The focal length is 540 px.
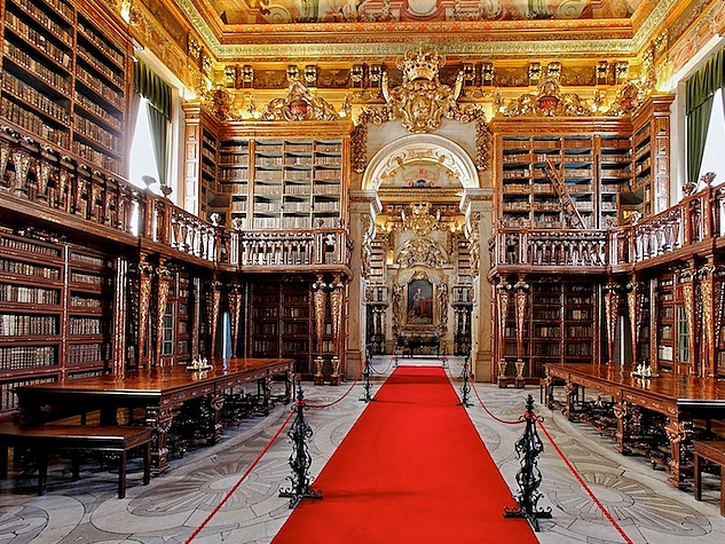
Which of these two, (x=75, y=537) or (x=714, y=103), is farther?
(x=714, y=103)

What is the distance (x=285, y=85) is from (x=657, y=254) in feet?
30.3

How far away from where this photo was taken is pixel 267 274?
11.1 metres

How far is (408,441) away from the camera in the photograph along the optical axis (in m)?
5.65

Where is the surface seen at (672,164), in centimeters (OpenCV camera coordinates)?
(598, -207, 1018)

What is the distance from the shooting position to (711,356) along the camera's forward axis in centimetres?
673

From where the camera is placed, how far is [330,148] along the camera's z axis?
1235cm

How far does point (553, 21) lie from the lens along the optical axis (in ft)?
40.3

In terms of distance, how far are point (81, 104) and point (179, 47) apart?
4.15 m

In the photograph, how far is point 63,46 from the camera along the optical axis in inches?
306

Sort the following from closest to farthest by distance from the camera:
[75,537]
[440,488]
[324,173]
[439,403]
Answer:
[75,537]
[440,488]
[439,403]
[324,173]

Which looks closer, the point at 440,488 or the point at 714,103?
the point at 440,488

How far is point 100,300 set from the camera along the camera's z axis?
7467 millimetres

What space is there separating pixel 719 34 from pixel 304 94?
8.16 m

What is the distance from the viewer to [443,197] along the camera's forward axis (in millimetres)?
18943

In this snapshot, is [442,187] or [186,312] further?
[442,187]

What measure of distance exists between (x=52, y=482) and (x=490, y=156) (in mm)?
10363

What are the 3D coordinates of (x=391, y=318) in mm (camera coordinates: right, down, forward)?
(1116, 1815, 20719)

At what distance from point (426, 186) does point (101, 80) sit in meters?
11.7

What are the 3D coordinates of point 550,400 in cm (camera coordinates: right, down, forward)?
(275, 187, 776)

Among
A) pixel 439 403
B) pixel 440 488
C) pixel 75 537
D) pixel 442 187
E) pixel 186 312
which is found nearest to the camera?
pixel 75 537

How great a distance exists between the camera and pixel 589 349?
10.9 m

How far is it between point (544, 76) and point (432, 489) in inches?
442
